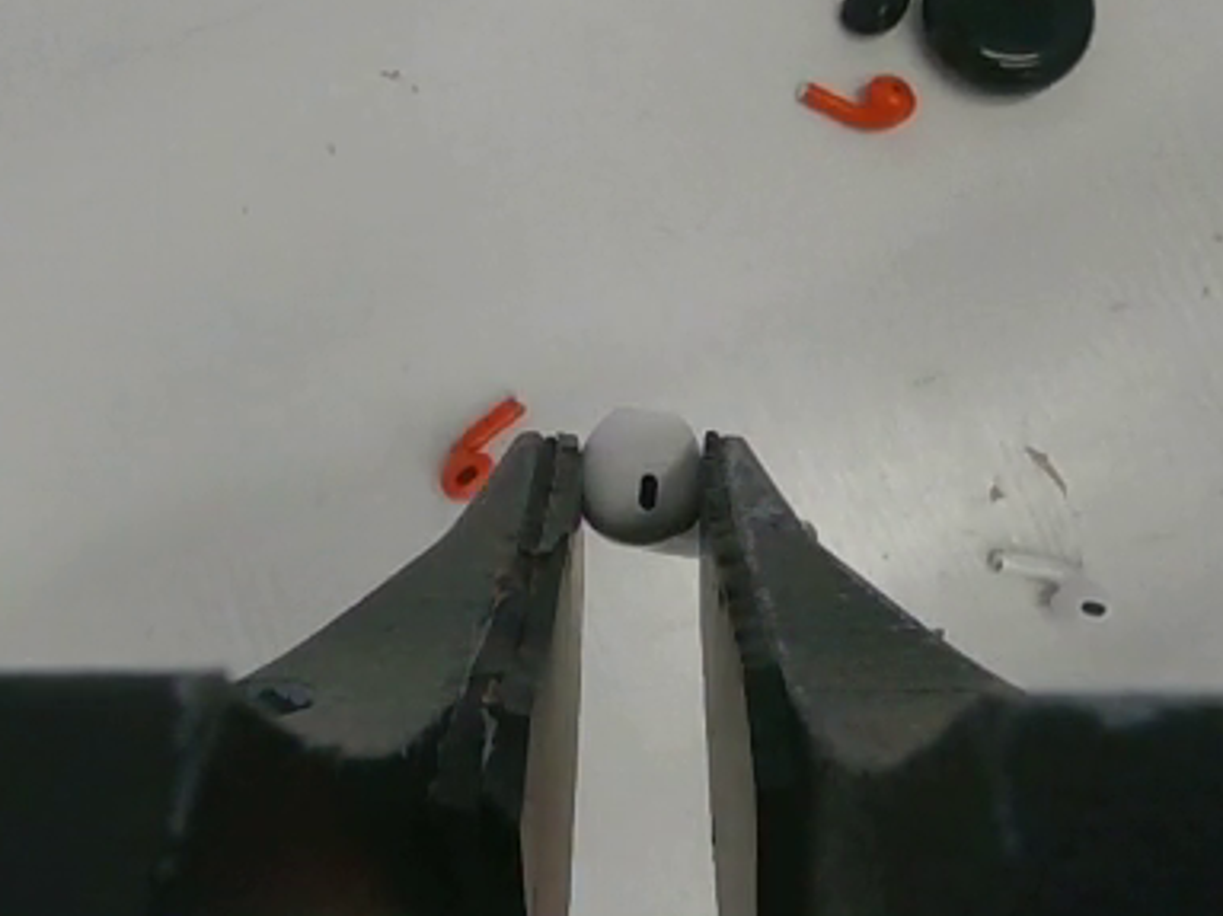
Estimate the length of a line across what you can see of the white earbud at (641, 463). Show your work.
Actual size ≈ 1.5 cm
Edge pixels: (641, 410), (641, 544)
Size in pixels = 544 − 410 = 134 px
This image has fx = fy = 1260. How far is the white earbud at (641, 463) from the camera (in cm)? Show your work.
Distance = focal length × actual size ÷ size in pixels = 1260 × 1.5 ÷ 134 = 14.1 cm
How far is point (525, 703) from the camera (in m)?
0.09
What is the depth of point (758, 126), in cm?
36.4
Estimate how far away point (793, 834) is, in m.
0.06
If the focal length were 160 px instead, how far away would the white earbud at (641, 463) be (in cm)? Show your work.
Distance = focal length × actual size ÷ size in pixels = 160 × 1.5 ÷ 134 = 1.8 cm
